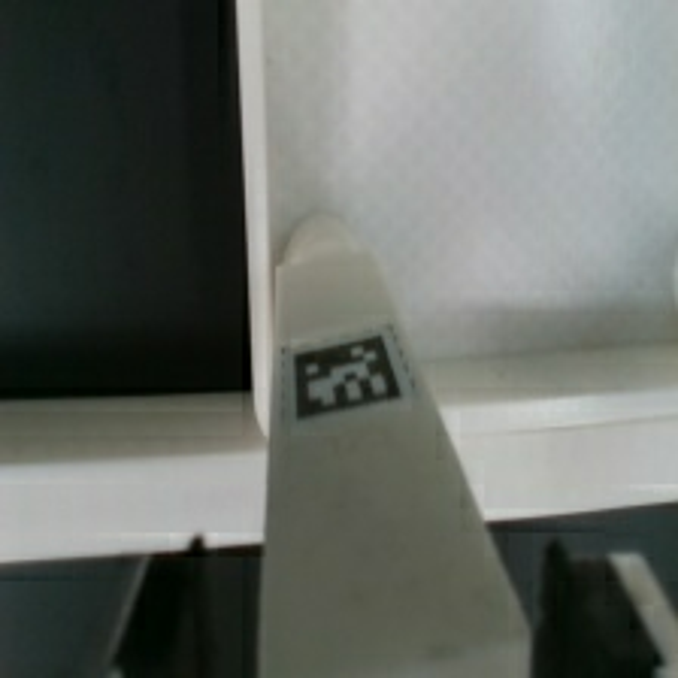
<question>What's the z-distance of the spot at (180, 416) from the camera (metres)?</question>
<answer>0.176 metres</answer>
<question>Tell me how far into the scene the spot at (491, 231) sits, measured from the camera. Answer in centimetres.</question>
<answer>18.7 centimetres</answer>
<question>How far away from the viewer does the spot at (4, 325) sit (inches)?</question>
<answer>6.8 inches</answer>
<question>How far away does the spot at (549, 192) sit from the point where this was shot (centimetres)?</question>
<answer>18.7 centimetres</answer>
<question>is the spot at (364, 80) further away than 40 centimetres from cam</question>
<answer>nope</answer>
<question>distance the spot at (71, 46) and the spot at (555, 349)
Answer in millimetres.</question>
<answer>192 millimetres</answer>
